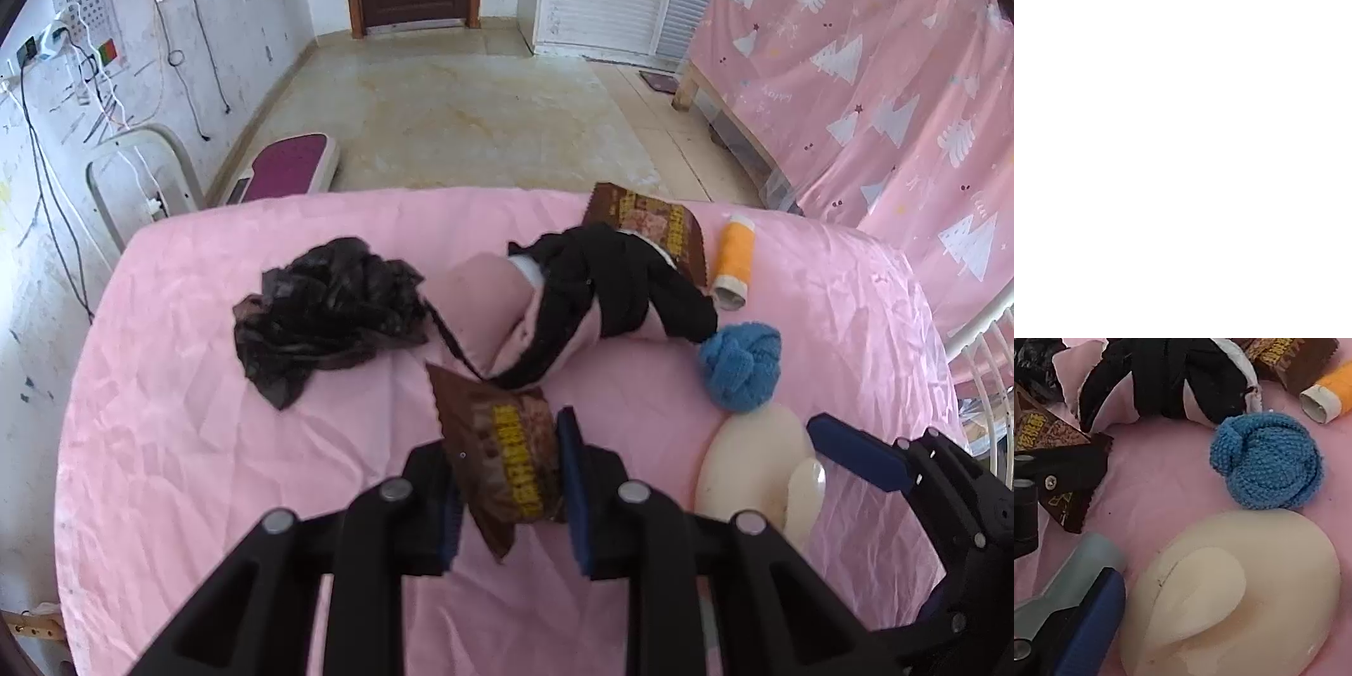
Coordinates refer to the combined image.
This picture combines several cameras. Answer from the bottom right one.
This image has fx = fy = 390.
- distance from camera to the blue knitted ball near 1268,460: 12 cm
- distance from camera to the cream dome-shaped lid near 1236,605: 10 cm
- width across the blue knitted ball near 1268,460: 4 cm
